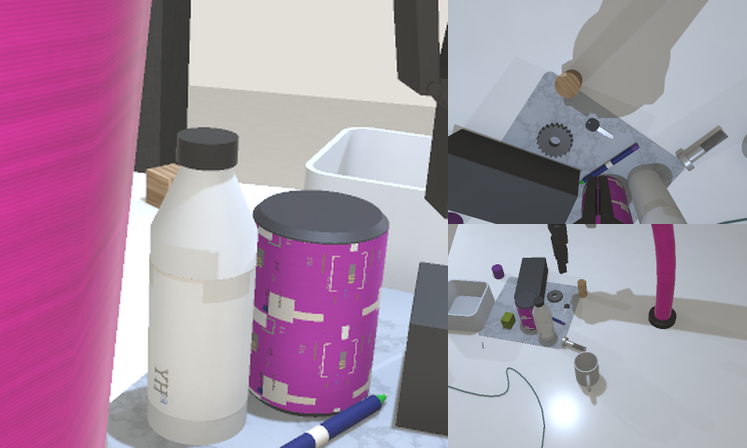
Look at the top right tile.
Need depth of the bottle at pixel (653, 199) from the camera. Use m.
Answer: 0.246
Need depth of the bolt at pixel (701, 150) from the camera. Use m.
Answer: 0.297
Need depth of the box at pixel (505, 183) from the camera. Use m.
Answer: 0.252
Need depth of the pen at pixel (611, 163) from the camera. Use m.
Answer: 0.311
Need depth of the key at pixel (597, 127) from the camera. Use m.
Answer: 0.301
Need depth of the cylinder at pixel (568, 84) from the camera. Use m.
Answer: 0.223
